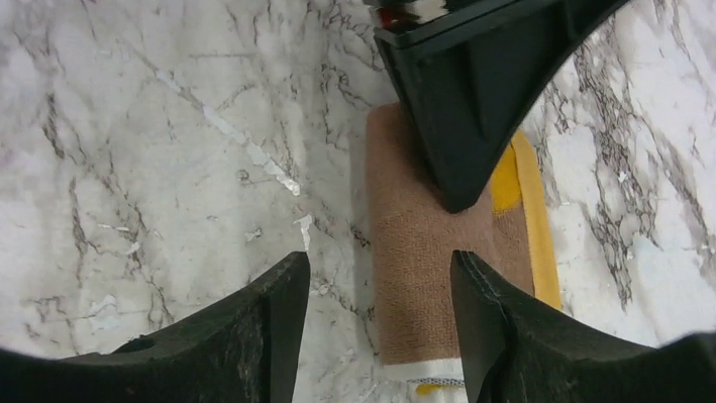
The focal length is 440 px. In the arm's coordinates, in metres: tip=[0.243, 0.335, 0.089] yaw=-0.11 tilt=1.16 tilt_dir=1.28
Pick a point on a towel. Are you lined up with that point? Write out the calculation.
Towel: at (500, 229)
Going straight down, the gripper lands at: (327, 278)
Offset right in the image: about 0.089 m
Offset up in the image: about 0.026 m
Image right, in the arm's axes = (cos(yaw), sin(yaw)) = (cos(-0.11), sin(-0.11)) = (0.994, -0.110)
Image up, in the arm's axes = (-sin(yaw), cos(yaw)) = (0.110, 0.994)
Move = offset right * image right + offset up * image up = 0.089 * (0.994, -0.110) + 0.026 * (0.110, 0.994) = (0.091, 0.016) m
Target = tip + move = (0.243, 0.335) + (0.091, 0.016) = (0.334, 0.351) m
Distance to move = sqrt(0.091^2 + 0.016^2) = 0.092 m
Lined up (within 0.02 m)? 0.092 >= 0.02, so no
